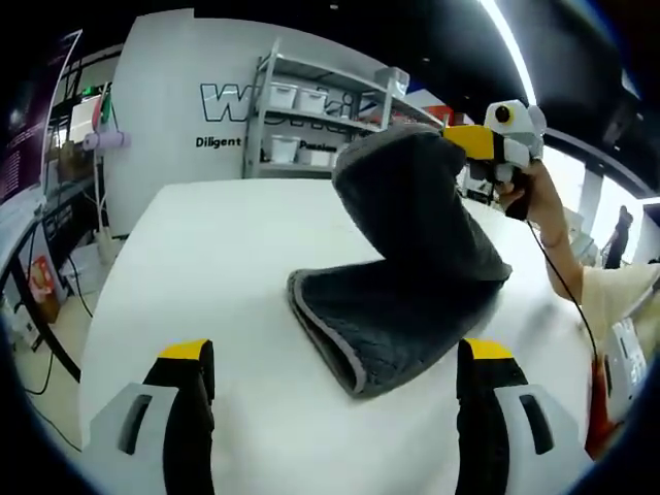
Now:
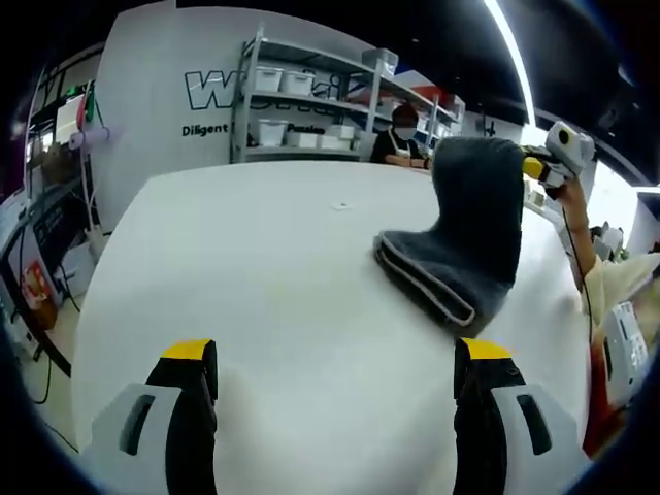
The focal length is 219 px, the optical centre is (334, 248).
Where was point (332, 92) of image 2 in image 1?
[344, 110]
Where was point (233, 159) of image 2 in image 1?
[245, 173]
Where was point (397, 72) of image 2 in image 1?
[408, 92]
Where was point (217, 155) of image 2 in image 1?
[229, 168]
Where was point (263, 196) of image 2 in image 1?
[276, 214]
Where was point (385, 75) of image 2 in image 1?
[396, 95]
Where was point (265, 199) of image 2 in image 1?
[278, 217]
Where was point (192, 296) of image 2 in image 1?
[205, 308]
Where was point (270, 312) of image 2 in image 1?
[282, 329]
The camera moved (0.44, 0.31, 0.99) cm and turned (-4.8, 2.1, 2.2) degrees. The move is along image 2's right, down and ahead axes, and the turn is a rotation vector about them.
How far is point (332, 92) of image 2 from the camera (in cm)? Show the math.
In image 1: (344, 110)
Lens distortion: too large to triangulate
Estimated depth ≈ 253.9 cm
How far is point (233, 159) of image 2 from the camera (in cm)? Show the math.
In image 1: (245, 173)
Lens distortion: too large to triangulate
Estimated depth ≈ 220.2 cm
